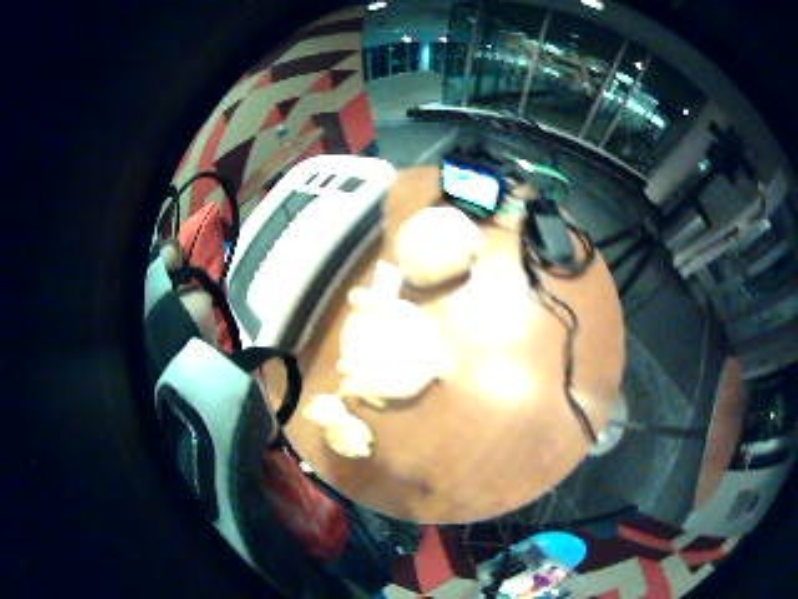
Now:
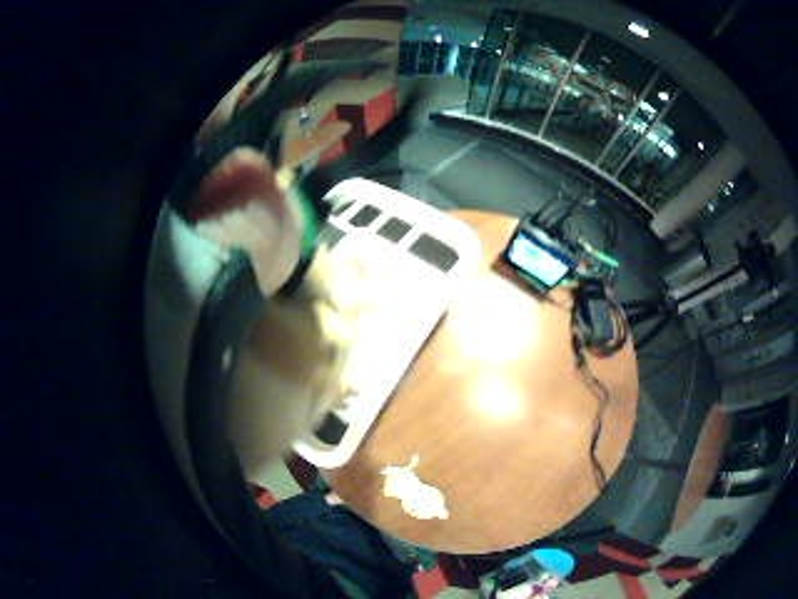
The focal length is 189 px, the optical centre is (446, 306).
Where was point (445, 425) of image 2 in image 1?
hidden
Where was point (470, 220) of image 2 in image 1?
[418, 175]
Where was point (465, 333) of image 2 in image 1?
[398, 259]
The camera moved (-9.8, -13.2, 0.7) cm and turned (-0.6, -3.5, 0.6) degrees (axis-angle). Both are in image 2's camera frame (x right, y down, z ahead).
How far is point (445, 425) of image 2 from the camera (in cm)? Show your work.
Match in image 1: hidden, so can't triangulate
Depth ≈ 27.8 cm
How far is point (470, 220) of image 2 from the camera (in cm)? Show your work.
Match in image 1: (418, 175)
Lens distortion: too large to triangulate
Depth ≈ 38.9 cm
